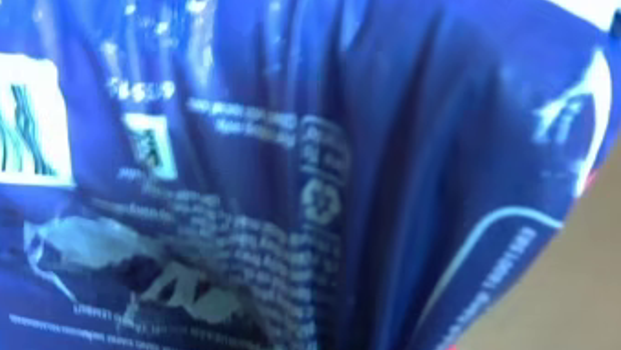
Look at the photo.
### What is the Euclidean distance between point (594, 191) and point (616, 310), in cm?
8.1 centimeters

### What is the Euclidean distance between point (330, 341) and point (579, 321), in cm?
37.0 centimeters

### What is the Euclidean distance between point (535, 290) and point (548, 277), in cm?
1.3 centimeters

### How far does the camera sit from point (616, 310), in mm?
394 millimeters

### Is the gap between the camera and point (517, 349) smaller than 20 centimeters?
No

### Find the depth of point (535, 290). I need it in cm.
39.0 centimeters

